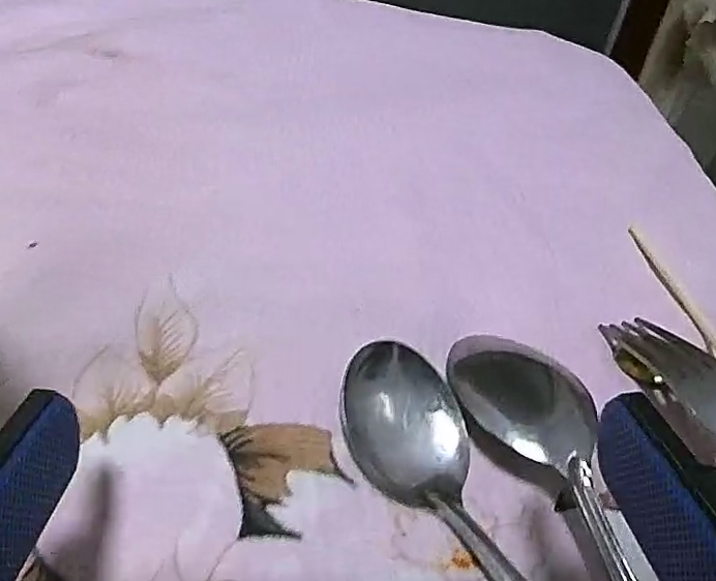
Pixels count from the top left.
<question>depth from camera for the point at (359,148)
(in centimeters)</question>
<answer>That's 24.8 centimeters.</answer>
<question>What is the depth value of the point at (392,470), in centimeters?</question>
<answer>Depth: 15.7 centimeters.</answer>
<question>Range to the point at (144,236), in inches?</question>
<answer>I'd say 7.6 inches.</answer>
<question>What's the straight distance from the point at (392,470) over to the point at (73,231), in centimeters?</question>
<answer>About 12.0 centimeters.</answer>
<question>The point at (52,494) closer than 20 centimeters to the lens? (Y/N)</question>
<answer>Y</answer>
